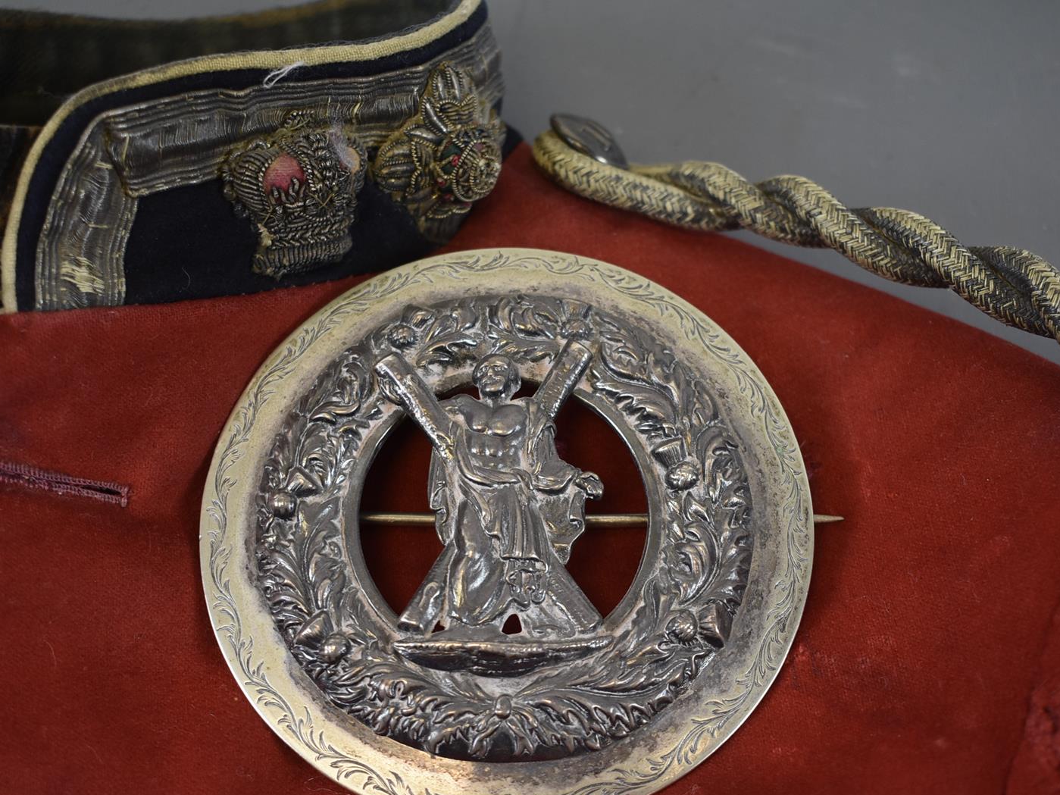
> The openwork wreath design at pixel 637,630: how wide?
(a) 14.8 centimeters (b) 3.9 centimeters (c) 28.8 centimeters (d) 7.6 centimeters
d
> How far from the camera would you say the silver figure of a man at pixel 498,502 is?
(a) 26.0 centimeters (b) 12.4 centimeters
a
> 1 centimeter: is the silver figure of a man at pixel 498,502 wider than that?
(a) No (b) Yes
b
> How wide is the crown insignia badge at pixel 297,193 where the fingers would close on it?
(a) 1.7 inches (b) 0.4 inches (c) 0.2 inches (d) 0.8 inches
d
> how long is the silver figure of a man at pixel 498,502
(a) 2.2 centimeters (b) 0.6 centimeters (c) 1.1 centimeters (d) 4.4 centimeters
d
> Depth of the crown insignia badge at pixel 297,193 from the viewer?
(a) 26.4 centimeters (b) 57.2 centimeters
a
